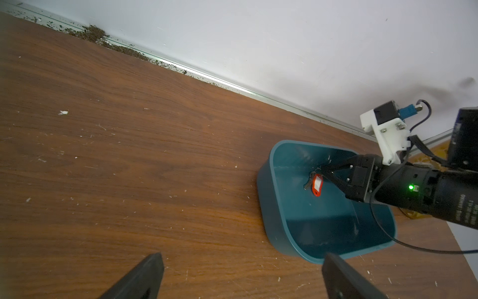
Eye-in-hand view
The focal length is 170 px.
Fingertips: closer than 9 cm to the storage box at (274, 207)?

No.

